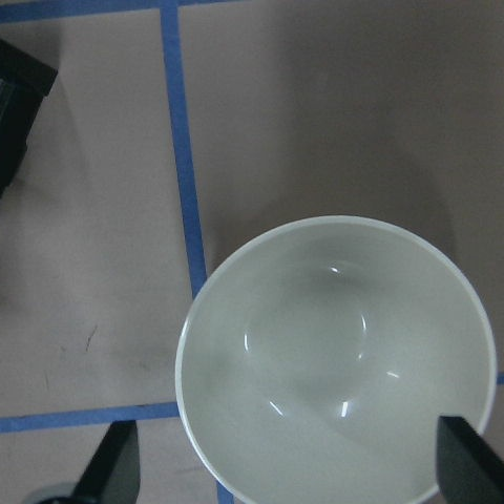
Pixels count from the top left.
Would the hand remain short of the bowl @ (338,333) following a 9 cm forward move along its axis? Yes
